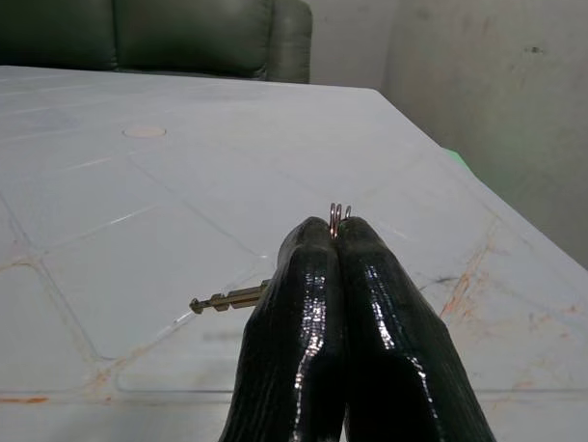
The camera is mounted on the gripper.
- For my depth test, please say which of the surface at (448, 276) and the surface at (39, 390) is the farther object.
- The surface at (448, 276) is farther.
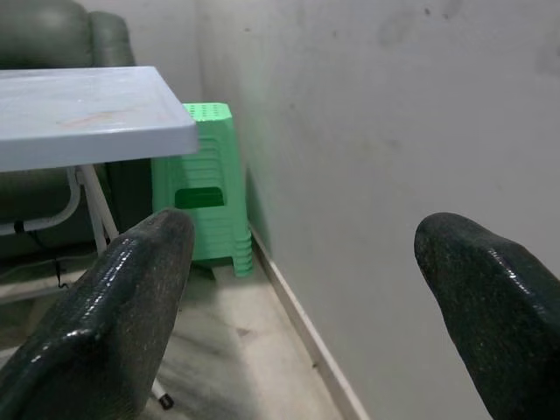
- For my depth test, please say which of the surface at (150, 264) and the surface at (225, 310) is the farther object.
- The surface at (225, 310) is farther.
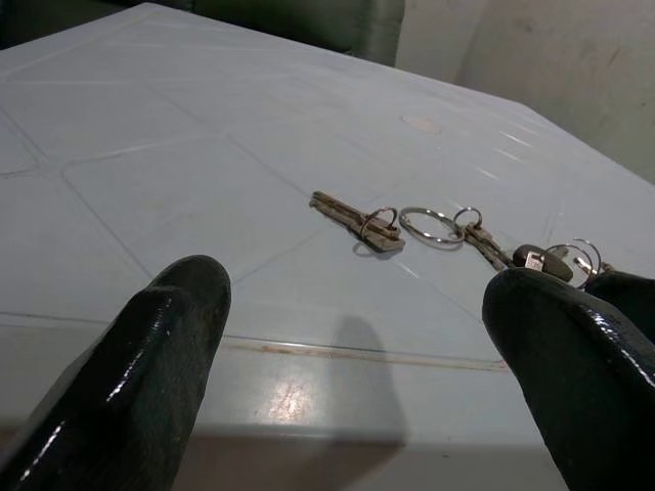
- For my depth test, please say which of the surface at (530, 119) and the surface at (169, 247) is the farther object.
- The surface at (530, 119) is farther.
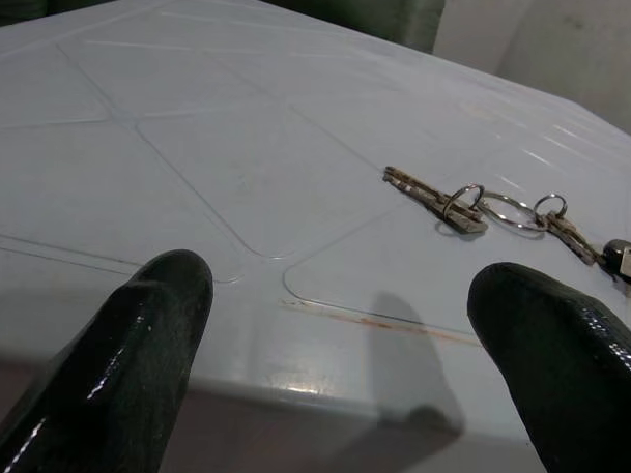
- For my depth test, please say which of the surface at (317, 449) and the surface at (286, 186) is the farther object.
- The surface at (286, 186) is farther.
